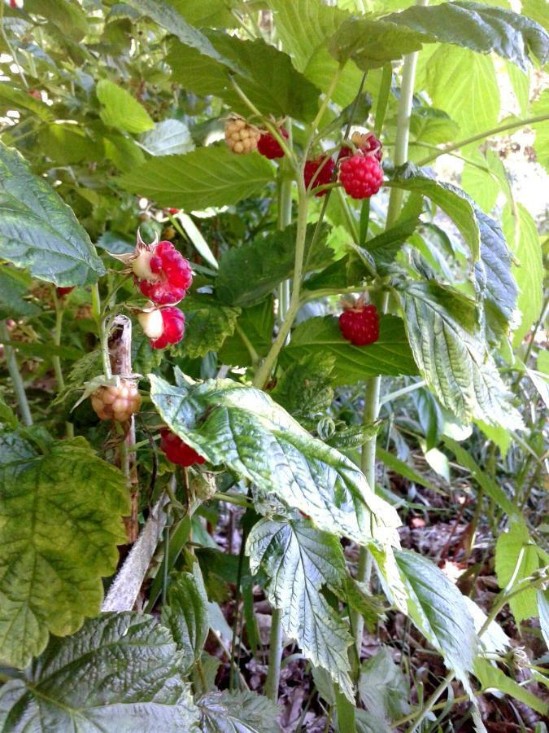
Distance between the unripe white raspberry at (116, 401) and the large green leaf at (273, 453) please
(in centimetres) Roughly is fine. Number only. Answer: 5
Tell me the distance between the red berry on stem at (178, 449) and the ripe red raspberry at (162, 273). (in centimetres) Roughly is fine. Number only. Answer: 6
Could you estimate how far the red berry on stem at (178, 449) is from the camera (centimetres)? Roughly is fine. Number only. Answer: 26
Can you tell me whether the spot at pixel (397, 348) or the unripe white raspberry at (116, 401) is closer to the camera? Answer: unripe white raspberry at (116, 401)
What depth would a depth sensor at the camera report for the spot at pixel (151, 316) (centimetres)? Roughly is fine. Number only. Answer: 24
